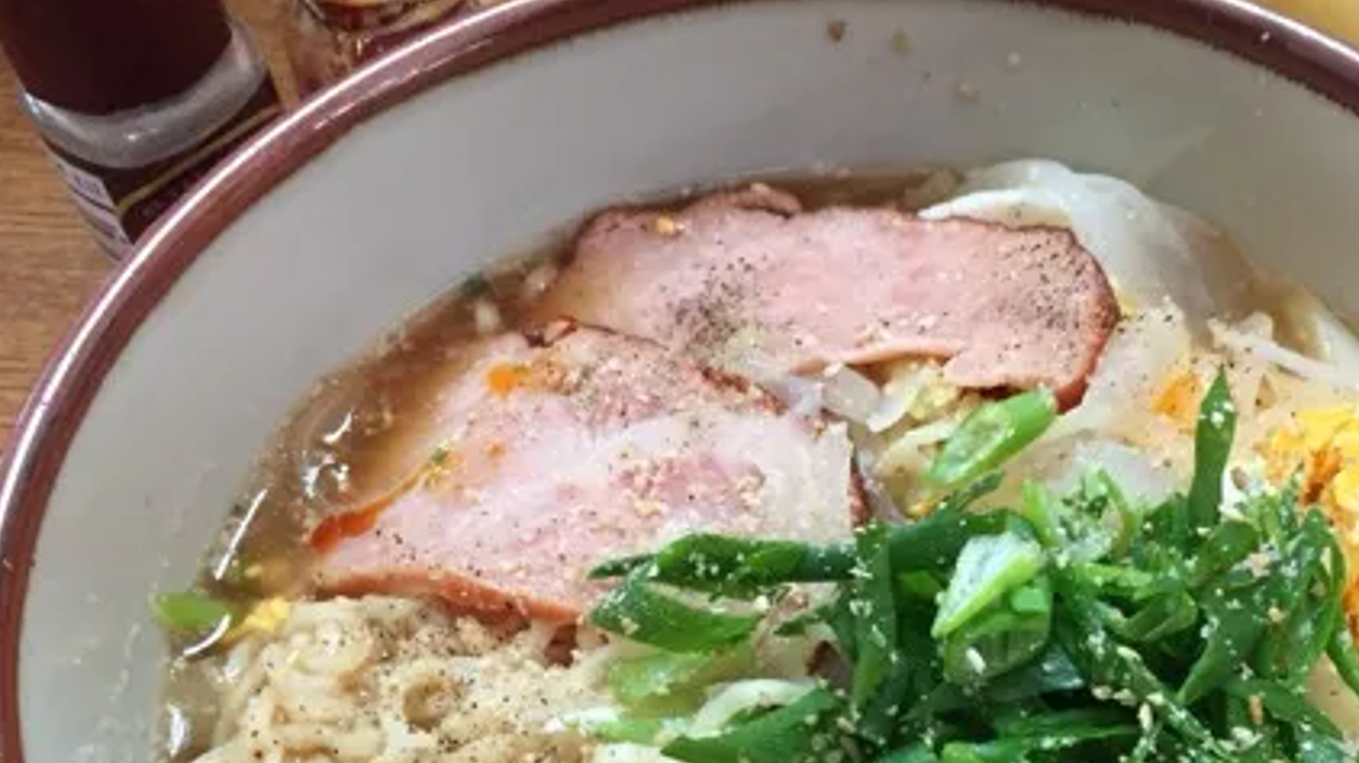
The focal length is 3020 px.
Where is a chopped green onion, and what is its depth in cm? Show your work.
Pixel: (668, 619)
Endpoints: (594, 606), (751, 635)
Size in pixels = √((751 − 594)² + (635 − 606)²) = 160 px
True size ≈ 1.8 cm
Depth = focal length × true size ÷ size in pixels = 3020 × 1.8 ÷ 160 = 34.0 cm
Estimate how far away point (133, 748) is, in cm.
34.3
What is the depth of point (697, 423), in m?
0.362
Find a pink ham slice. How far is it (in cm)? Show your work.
Pixel: (842, 288)
Endpoints: (565, 268), (1112, 313)
Size in pixels = √((1112 − 565)² + (313 − 268)²) = 549 px
True size ≈ 6.8 cm
Depth = focal length × true size ÷ size in pixels = 3020 × 6.8 ÷ 549 = 37.4 cm
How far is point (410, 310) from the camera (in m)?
0.381
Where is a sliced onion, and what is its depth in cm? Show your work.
Pixel: (1099, 230)
Endpoints: (974, 172), (1222, 304)
Size in pixels = √((1222 − 974)² + (304 − 172)²) = 281 px
True size ≈ 3.5 cm
Depth = focal length × true size ÷ size in pixels = 3020 × 3.5 ÷ 281 = 37.6 cm
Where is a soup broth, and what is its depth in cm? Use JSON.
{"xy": [855, 754], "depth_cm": 32.4}
